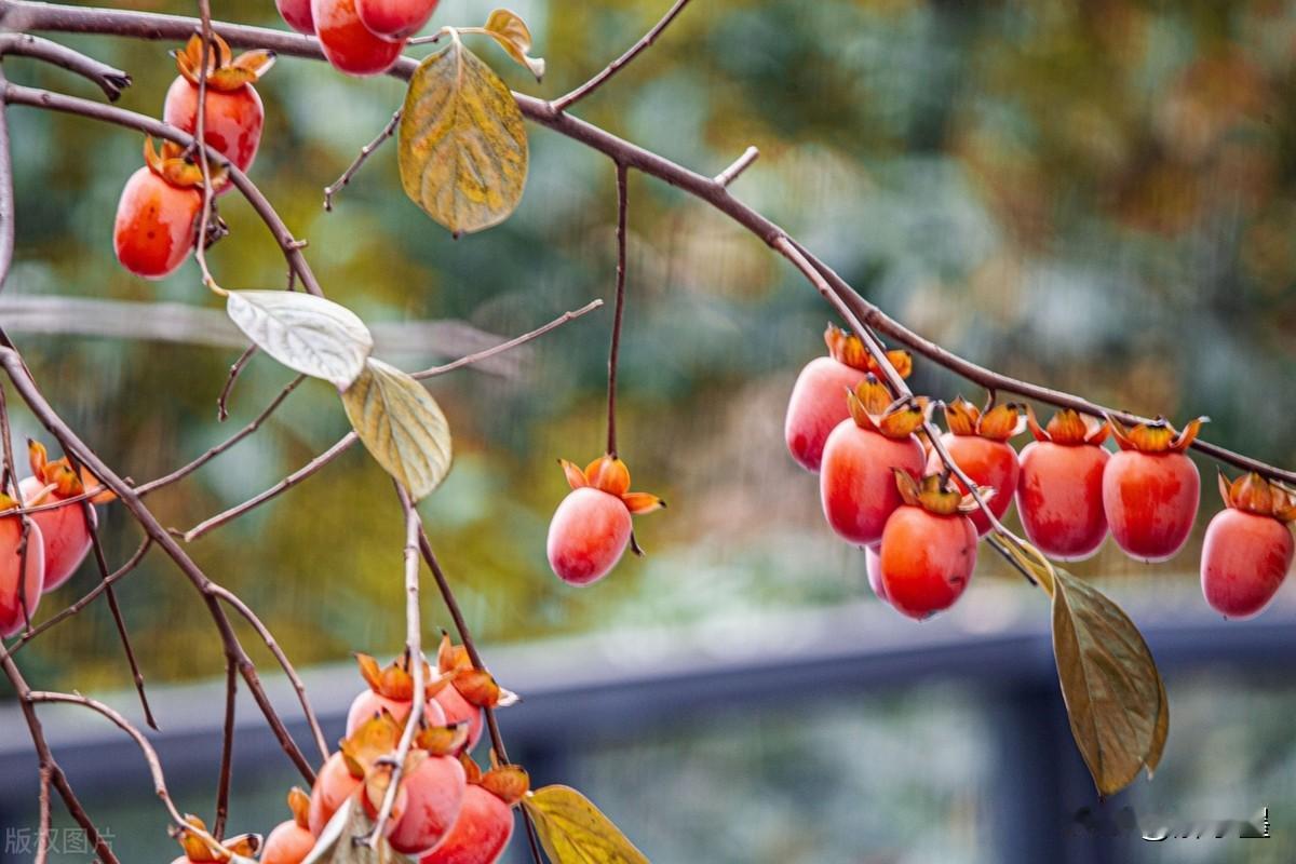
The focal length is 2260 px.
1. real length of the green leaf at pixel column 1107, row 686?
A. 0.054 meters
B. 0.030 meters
A
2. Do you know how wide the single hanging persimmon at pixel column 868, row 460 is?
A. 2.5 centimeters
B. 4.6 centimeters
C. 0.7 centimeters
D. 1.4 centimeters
A
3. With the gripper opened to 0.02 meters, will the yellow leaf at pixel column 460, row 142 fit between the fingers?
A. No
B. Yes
A
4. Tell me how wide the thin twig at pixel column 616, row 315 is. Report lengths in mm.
3 millimeters.
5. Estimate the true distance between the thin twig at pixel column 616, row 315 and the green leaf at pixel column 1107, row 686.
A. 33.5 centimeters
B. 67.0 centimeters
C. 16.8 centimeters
C
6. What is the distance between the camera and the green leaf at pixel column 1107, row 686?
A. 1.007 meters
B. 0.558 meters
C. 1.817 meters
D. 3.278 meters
B
